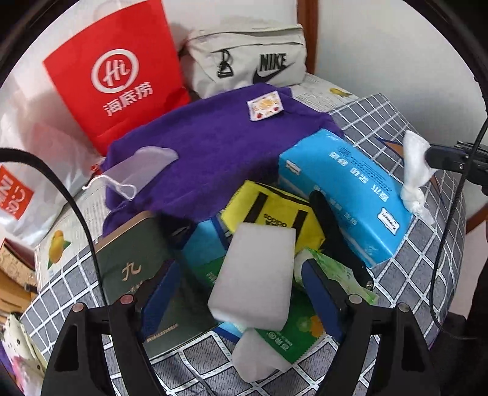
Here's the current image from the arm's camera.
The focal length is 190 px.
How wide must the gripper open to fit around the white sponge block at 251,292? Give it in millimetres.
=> approx. 49 millimetres
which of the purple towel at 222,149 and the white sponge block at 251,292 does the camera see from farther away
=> the purple towel
